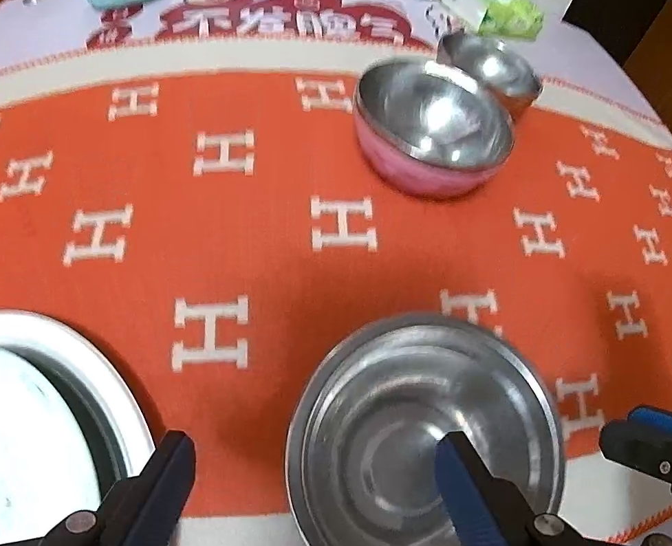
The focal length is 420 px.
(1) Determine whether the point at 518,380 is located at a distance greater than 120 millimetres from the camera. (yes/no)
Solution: Yes.
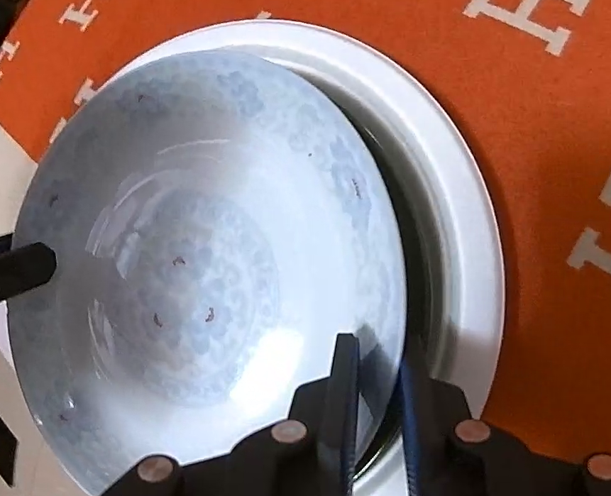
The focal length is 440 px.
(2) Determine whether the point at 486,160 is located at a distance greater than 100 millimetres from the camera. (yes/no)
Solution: Yes.
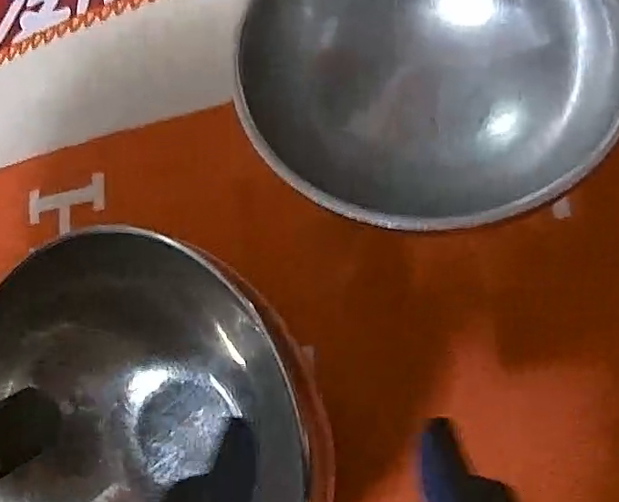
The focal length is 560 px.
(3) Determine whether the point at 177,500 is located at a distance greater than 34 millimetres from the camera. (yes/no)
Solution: Yes.
